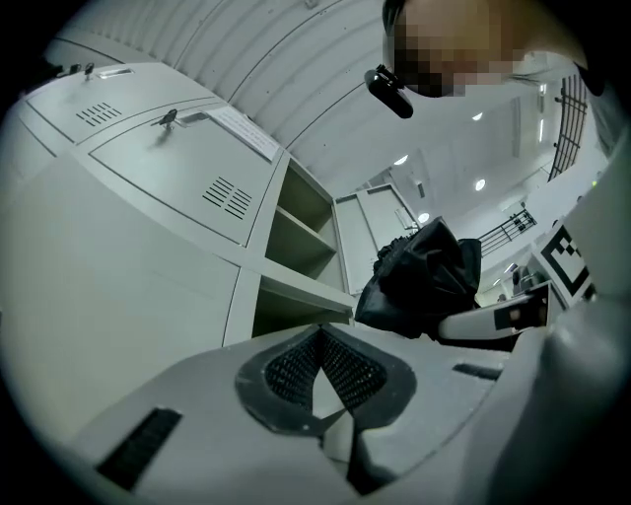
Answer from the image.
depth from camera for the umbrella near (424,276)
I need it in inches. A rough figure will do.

4

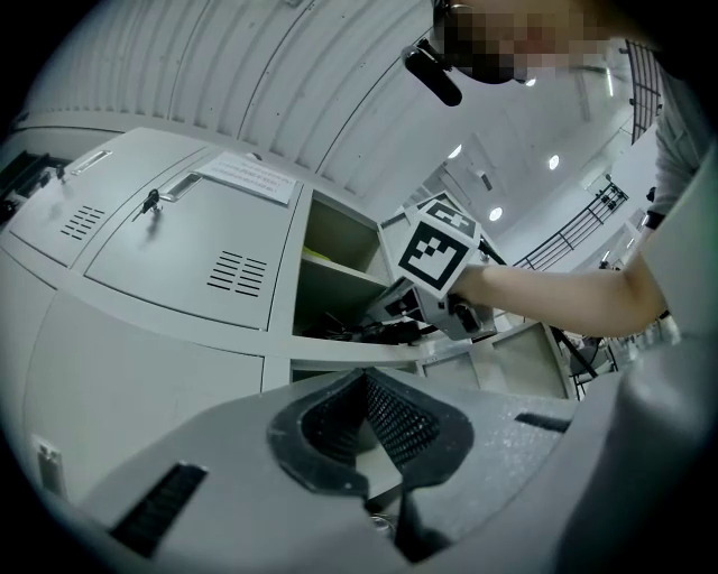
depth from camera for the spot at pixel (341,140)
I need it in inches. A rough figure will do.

44

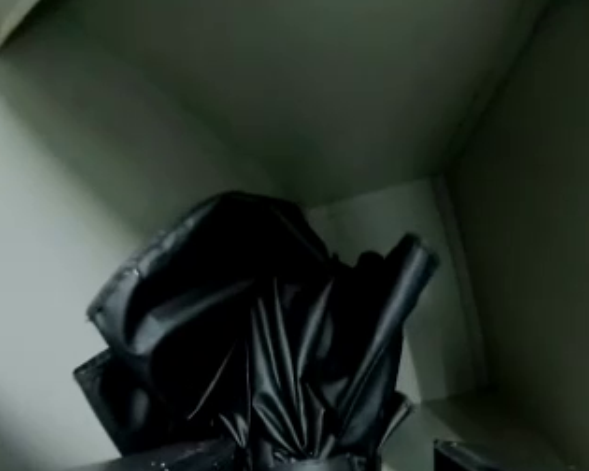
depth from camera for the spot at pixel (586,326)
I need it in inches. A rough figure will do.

4

